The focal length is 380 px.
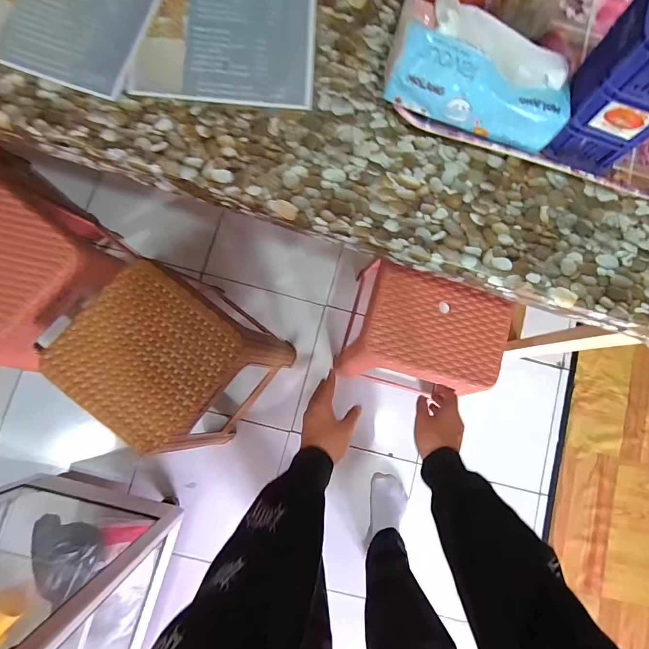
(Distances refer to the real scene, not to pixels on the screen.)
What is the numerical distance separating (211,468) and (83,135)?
96.2cm

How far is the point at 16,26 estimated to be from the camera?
0.490m

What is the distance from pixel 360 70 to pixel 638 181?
38.3 cm

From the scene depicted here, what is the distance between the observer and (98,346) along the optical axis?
73.8 cm

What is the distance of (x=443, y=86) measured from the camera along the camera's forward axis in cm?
40.2

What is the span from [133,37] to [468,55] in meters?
0.399

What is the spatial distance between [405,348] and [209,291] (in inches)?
22.48

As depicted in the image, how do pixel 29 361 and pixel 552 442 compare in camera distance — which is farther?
pixel 552 442

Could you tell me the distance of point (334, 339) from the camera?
1.212 metres

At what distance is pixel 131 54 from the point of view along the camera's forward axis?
482 millimetres

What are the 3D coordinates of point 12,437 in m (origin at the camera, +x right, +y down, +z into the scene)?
(-1.160, 0.426, 1.543)

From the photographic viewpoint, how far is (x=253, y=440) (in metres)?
1.169

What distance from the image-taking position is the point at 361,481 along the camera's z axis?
114.9 centimetres

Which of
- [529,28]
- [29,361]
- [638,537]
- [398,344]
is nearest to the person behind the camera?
[529,28]

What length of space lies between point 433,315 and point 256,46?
1.697ft

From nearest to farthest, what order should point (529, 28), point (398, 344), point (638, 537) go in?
1. point (529, 28)
2. point (398, 344)
3. point (638, 537)

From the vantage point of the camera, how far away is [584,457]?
1148mm

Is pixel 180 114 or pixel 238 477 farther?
pixel 238 477

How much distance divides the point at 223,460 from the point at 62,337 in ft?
1.971

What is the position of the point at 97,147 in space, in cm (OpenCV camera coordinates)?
(-25.9, -20.6, 46.6)

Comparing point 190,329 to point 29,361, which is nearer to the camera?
point 190,329

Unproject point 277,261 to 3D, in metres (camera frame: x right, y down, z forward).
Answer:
(-0.146, -0.207, 1.254)

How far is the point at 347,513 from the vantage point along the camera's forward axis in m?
1.139
